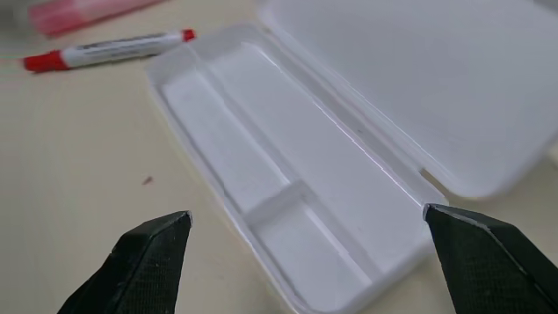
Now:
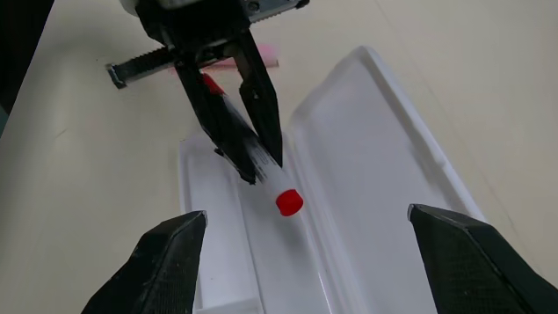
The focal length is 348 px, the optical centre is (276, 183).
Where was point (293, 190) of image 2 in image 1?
moved
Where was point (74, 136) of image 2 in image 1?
out of view
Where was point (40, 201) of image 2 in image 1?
out of view
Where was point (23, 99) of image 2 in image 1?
out of view
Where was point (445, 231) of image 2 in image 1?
on the gripper
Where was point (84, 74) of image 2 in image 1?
out of view
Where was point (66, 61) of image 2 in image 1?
out of view
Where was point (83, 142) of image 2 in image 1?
out of view
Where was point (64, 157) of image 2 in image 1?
out of view
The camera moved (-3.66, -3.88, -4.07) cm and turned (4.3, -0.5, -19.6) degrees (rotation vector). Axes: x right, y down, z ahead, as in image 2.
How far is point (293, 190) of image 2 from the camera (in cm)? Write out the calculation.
Match in image 1: it moved, so can't triangulate
Estimated depth ≈ 17.5 cm
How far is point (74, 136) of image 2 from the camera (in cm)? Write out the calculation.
Match in image 1: out of view, so can't triangulate
Estimated depth ≈ 27.3 cm
